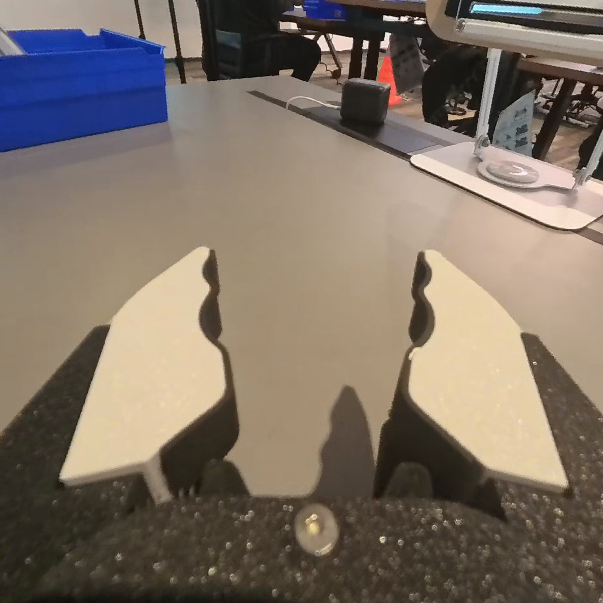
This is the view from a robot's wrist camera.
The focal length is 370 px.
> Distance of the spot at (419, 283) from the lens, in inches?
4.8 in
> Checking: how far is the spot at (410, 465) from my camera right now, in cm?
6.1 cm
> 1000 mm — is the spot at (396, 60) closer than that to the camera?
nope
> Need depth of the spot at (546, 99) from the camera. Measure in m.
3.100 m
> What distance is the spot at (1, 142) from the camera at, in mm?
450 mm
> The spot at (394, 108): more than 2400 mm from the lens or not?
yep
